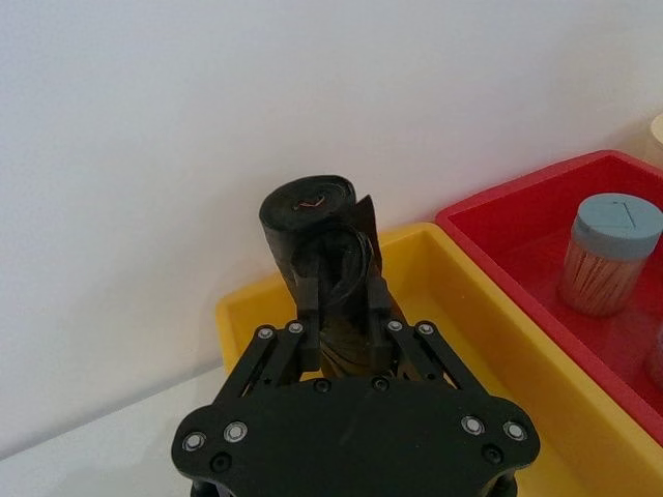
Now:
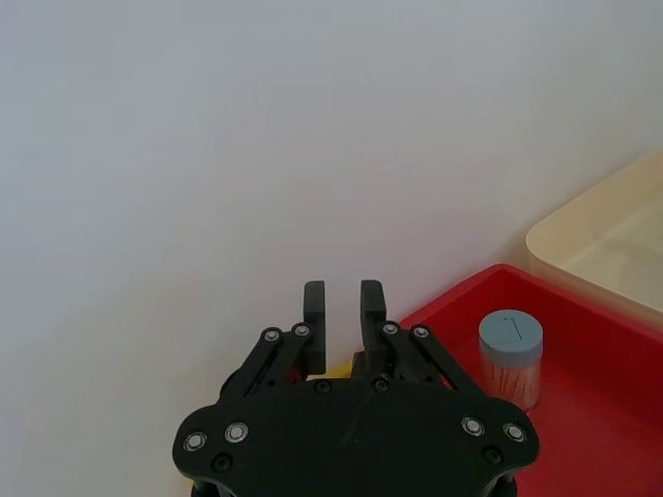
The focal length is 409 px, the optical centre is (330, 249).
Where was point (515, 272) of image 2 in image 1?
[629, 160]
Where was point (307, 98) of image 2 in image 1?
out of view
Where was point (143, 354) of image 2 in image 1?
[181, 157]
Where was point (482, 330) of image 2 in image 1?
[582, 211]
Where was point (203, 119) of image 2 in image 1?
out of view
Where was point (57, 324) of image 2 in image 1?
[83, 90]
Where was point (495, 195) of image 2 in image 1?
[631, 58]
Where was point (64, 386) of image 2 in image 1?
[90, 173]
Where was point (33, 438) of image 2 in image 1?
[56, 226]
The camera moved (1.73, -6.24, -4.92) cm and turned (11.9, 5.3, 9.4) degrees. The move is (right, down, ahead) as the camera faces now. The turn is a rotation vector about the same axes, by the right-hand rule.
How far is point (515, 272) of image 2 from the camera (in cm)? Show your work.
In image 1: (629, 160)
Lens distortion: small
Corrected for the turn = (629, 160) rotated by (-11.9, -5.3, -9.4) degrees = (556, 208)
Parallax in y = 208 - 272 = -64 px
Pixels from centre = 208 - 249 = -41 px
Depth = (focal length * move down - pixels from centre * move ahead) / parallax = (409 * (-6.24) - (-41) * (-4.92)) / (-64) = (-2552.16 - 201.72) / (-64) = -2753.88 / (-64) = 43.0 cm
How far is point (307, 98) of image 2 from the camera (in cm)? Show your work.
In image 1: out of view, so can't triangulate
Depth ~ 29.8 cm
